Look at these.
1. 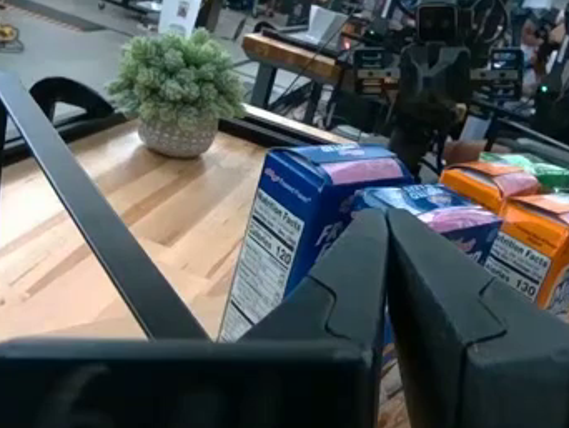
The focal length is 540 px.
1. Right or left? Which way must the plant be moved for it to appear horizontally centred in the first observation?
right
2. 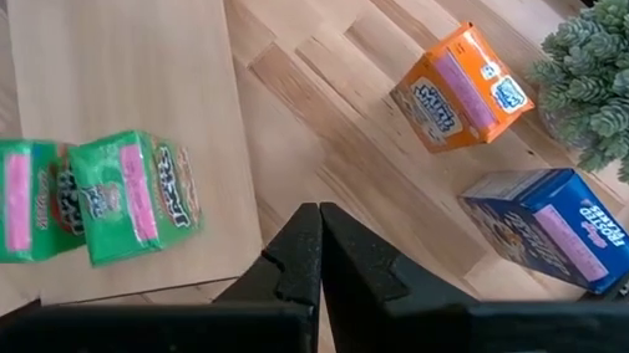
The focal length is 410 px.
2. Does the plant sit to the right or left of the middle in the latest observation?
right
